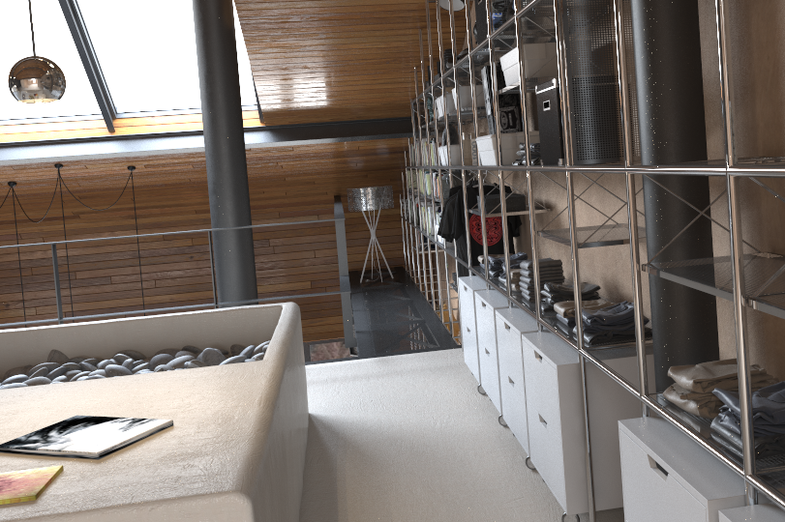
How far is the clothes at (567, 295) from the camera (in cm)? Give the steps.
Endpoints: (542, 295), (597, 293)
True span ≈ 22.6 cm
Span in the image = sqrt((597 - 542)^2 + (295 - 293)^2) = 55 px
Focal length ≈ 860 px
Distance from the camera = focal length * true span / span in the image = 860 * 22.6 / 55 = 353.4 cm
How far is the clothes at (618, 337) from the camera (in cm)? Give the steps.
Endpoints: (583, 338), (652, 334)
True span ≈ 23.0 cm
Span in the image = sqrt((652 - 583)^2 + (338 - 334)^2) = 69 px
Distance from the camera = focal length * true span / span in the image = 860 * 23.0 / 69 = 286.7 cm
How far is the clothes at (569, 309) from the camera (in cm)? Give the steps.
Endpoints: (553, 307), (613, 304)
True span ≈ 22.1 cm
Span in the image = sqrt((613 - 553)^2 + (307 - 304)^2) = 60 px
Distance from the camera = focal length * true span / span in the image = 860 * 22.1 / 60 = 316.8 cm
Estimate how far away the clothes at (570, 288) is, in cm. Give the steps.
Endpoints: (542, 288), (599, 288)
True span ≈ 23.1 cm
Span in the image = 599 - 542 = 57 px
Distance from the camera = focal length * true span / span in the image = 860 * 23.1 / 57 = 348.5 cm
